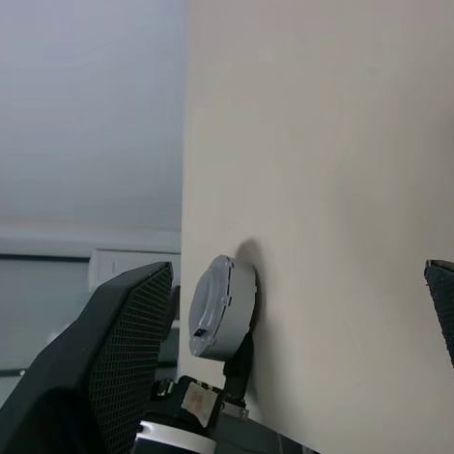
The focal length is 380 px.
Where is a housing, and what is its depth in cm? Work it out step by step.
Location: (220, 305)
Edges: (209, 359), (234, 259)
Apparent size = √((234 − 209)² + (359 − 259)²) = 103 px
Physical size ≈ 8.8 cm
Distance from the camera = focal length × physical size / apparent size = 380 × 8.8 / 103 = 32.5 cm
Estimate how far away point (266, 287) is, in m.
0.323
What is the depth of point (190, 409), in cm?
27.1
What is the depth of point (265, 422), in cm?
31.0
